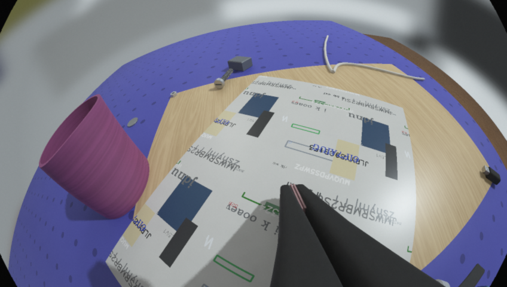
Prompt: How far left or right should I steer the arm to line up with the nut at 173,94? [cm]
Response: Left: 15 cm

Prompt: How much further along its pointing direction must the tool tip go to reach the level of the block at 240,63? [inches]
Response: About 7 in

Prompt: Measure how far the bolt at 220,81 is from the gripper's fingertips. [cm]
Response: About 18 cm

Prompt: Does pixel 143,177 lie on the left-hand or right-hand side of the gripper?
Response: Left

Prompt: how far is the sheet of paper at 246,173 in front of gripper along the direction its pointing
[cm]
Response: About 3 cm

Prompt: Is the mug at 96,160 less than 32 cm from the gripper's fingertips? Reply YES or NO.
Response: YES

